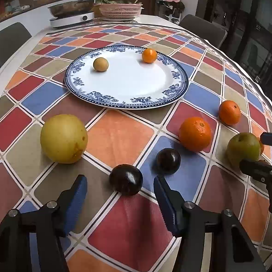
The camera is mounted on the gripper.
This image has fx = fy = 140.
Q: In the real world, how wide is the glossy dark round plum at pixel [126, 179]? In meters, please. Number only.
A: 0.030
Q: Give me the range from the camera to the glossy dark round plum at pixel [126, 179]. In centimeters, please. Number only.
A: 11.5
